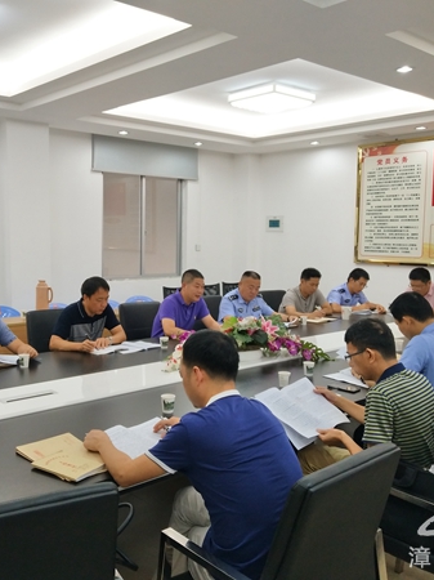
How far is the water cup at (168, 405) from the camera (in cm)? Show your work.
Edge pixels: (168, 393), (168, 418)
Physical size ≈ 11.9 cm
Apparent size = 418 - 393 = 25 px
Focal length ≈ 580 px
Depth = focal length * physical size / apparent size = 580 * 11.9 / 25 = 276.1 cm
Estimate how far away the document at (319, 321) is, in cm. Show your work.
Edge pixels: (306, 321), (336, 320)
Physical size ≈ 29.3 cm
Apparent size = sqrt((336 - 306)^2 + (321 - 320)^2) = 30 px
Depth = focal length * physical size / apparent size = 580 * 29.3 / 30 = 566.5 cm
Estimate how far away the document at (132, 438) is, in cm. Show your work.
Edge pixels: (104, 431), (159, 420)
Physical size ≈ 23.9 cm
Apparent size = sqrt((159 - 104)^2 + (431 - 420)^2) = 56 px
Depth = focal length * physical size / apparent size = 580 * 23.9 / 56 = 247.5 cm
